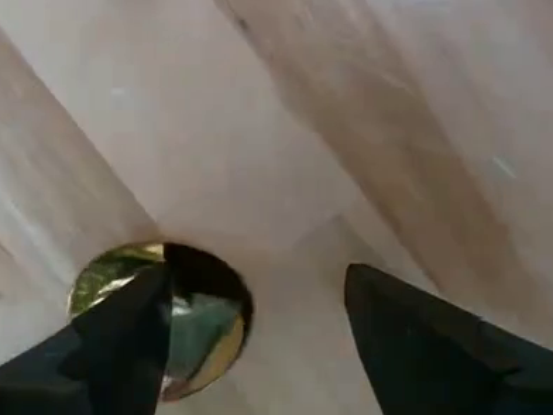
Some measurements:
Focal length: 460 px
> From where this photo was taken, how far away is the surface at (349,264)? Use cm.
11.2 centimeters.
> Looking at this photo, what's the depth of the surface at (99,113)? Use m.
0.113 meters.
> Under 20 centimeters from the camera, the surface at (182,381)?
Yes.
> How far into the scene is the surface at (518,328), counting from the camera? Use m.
0.108 meters.
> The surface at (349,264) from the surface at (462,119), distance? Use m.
0.040 meters.
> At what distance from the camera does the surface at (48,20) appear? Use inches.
4.3 inches.
